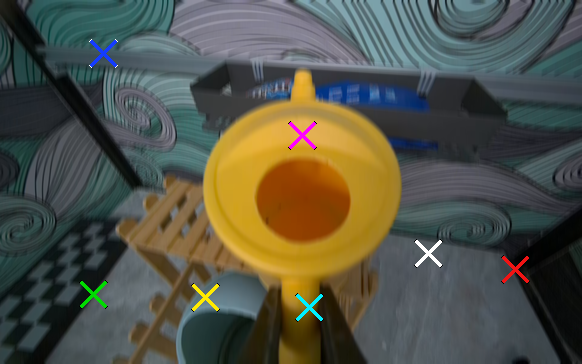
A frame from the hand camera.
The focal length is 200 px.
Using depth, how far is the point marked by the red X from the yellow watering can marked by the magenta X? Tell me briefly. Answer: About 709 mm, straight-line.
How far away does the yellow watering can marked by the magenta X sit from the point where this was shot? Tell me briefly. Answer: Close to 105 mm.
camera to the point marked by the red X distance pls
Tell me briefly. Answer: 504 mm or so.
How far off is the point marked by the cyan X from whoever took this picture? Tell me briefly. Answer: Somewhere near 78 mm.
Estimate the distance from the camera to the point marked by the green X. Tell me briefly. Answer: Close to 457 mm.
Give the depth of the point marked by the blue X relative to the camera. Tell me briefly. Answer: Roughly 440 mm from the viewpoint.
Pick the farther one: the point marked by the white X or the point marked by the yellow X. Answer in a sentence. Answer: The point marked by the white X sits farther back.
